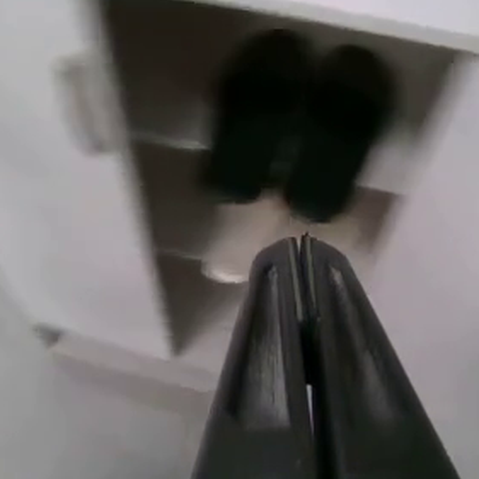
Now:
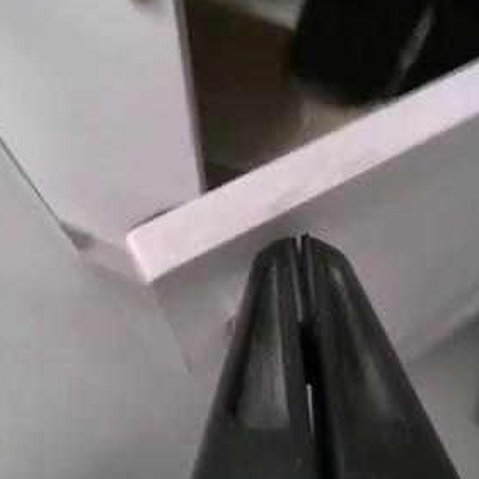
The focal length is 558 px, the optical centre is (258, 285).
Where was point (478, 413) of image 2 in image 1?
hidden
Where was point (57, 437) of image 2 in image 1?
out of view
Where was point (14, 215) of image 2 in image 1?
out of view
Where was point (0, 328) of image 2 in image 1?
out of view
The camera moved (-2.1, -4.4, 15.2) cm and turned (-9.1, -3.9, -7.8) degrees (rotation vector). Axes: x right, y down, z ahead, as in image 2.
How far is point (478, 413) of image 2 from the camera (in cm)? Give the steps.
In image 1: hidden, so can't triangulate
Estimated depth: about 93.5 cm
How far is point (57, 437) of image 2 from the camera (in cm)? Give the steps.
In image 1: out of view, so can't triangulate
Estimated depth: about 88.3 cm
